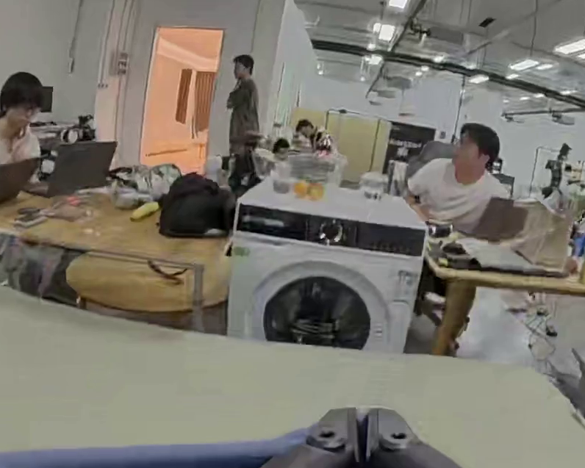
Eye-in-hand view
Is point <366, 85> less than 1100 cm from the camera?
yes
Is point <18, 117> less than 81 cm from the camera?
no
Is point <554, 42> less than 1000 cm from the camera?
yes
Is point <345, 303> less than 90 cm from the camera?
no
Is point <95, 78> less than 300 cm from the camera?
no
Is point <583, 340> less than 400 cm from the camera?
yes
